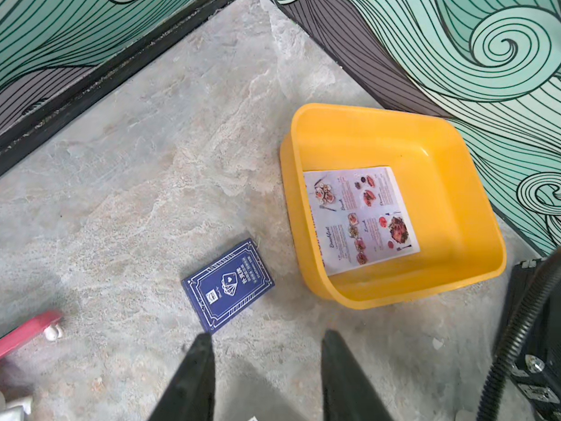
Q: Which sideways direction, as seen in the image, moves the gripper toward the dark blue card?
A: Left
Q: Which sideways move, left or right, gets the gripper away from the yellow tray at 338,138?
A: Left
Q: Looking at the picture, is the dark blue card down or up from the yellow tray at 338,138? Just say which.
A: Down
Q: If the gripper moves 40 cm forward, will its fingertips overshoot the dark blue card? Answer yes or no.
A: Yes
